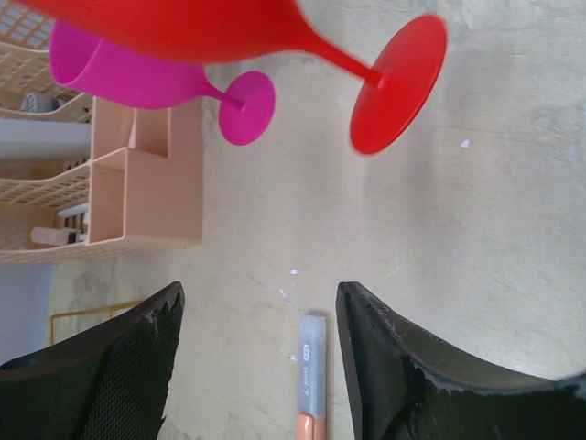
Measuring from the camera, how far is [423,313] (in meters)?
0.268

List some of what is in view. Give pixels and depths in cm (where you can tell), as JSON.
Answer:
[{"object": "grey-capped pen", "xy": [311, 367], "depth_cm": 30.0}, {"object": "pink glass", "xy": [142, 78]}]

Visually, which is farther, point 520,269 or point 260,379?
point 260,379

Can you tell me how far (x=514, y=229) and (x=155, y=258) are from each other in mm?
366

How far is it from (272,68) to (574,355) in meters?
0.323

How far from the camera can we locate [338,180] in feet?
1.050

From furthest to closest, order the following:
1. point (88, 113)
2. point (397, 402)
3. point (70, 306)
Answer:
point (70, 306) > point (88, 113) > point (397, 402)

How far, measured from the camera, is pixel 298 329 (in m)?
0.315

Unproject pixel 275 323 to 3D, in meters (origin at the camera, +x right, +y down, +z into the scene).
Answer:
(-0.016, 0.090, 0.342)

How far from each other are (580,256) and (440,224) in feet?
0.262

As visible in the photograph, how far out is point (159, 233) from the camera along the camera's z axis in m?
0.367

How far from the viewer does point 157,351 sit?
0.112 m

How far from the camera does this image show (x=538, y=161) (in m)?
0.239

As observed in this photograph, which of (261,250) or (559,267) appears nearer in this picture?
(559,267)

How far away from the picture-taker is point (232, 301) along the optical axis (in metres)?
0.374

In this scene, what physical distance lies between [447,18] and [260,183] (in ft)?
0.652

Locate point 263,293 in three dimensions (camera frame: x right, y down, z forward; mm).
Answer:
(-27, 66, 353)

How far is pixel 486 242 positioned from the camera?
25.0 cm
